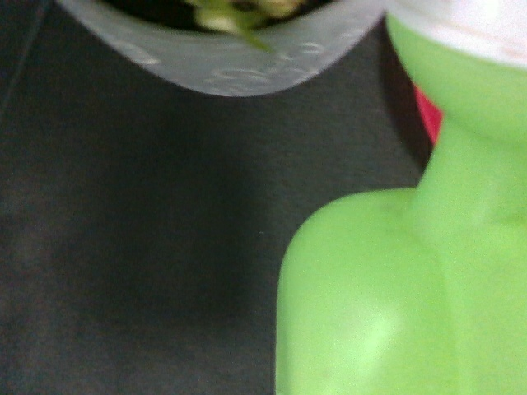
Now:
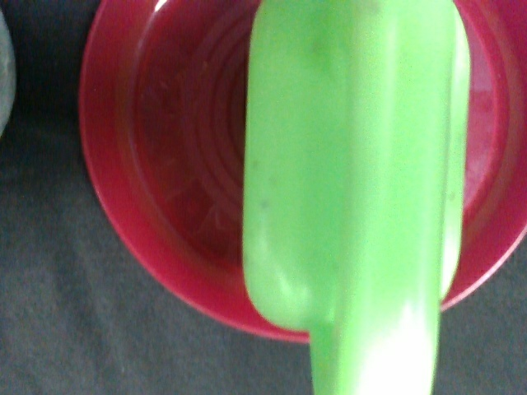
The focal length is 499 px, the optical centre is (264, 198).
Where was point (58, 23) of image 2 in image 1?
out of view
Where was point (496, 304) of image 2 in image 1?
out of view
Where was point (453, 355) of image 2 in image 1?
out of view
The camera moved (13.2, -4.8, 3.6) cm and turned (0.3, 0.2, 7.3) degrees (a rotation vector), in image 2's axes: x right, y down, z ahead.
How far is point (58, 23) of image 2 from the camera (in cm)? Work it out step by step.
Same point in image 1: out of view, so can't triangulate
Depth ≈ 21.3 cm
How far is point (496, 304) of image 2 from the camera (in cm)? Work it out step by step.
Same point in image 1: out of view, so can't triangulate
Depth ≈ 21.5 cm
